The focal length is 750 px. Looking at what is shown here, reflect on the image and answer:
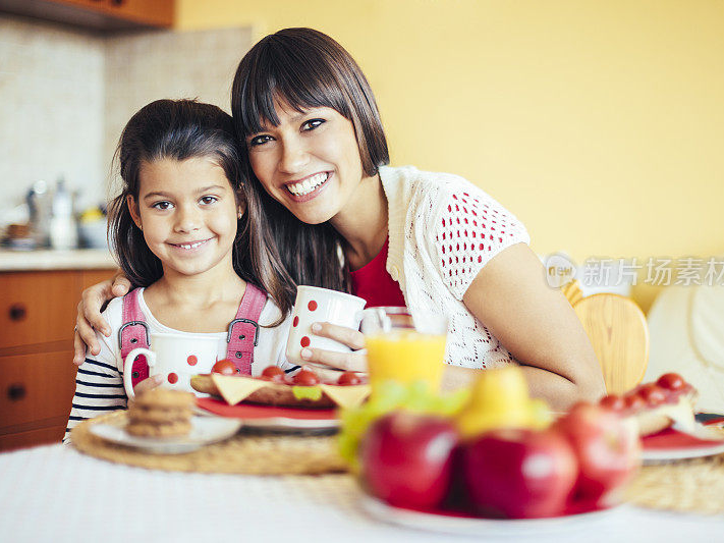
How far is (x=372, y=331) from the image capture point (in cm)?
90

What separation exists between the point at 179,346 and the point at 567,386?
26.1 inches

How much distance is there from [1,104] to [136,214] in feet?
7.21

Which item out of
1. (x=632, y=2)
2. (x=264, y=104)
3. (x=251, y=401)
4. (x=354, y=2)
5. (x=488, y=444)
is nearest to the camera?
(x=488, y=444)

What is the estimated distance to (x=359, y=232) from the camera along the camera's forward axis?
168cm

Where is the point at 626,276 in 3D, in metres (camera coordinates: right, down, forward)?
(0.92, 0.02, 2.58)

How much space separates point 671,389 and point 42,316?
2430mm

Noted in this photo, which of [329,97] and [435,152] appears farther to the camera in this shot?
[435,152]

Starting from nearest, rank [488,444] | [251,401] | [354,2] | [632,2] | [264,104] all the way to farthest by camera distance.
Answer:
[488,444] → [251,401] → [264,104] → [632,2] → [354,2]

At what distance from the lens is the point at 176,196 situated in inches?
57.6

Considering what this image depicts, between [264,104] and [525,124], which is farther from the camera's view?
[525,124]

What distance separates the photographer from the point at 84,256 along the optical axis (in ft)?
9.48

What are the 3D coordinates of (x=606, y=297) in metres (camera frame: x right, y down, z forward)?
(0.56, 0.06, 1.69)

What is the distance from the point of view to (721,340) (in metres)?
2.28

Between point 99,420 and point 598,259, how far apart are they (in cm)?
207

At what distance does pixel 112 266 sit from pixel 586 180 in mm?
1834

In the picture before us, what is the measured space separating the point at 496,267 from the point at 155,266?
0.79 meters

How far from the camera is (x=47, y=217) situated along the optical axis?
3.37m

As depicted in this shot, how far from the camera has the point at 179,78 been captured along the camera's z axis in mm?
3483

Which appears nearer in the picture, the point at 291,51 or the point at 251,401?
the point at 251,401

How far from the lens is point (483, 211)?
4.46ft

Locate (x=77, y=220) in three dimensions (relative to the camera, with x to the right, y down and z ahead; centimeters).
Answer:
(-130, -23, 342)

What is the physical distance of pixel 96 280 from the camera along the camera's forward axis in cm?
292
